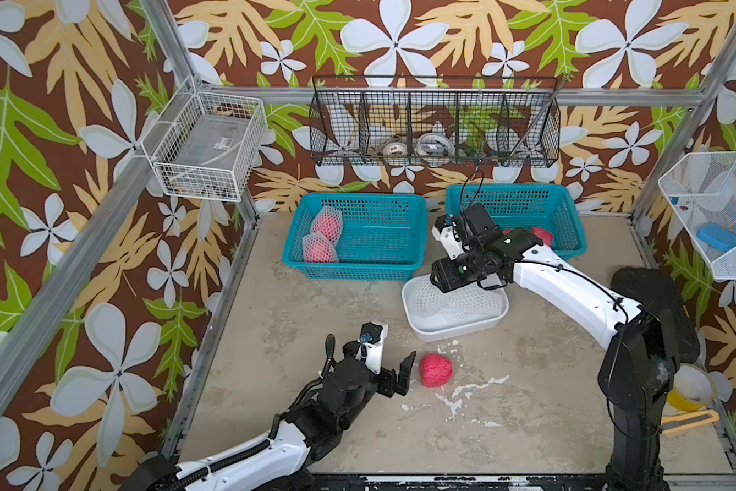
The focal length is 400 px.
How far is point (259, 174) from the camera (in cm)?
115.3
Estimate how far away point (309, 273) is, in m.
1.045
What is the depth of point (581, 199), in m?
1.232
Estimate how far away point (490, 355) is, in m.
0.951
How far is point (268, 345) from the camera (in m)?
0.961
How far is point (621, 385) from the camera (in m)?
0.515
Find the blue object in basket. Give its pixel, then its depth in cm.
(717, 236), 80.2 cm
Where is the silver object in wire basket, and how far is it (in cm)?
(435, 145), 98.9 cm
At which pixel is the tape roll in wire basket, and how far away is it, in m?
(391, 149), 0.979 m
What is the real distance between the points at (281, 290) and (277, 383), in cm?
25.7
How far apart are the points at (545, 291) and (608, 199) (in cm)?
78.2
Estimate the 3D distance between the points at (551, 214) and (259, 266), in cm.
84.9
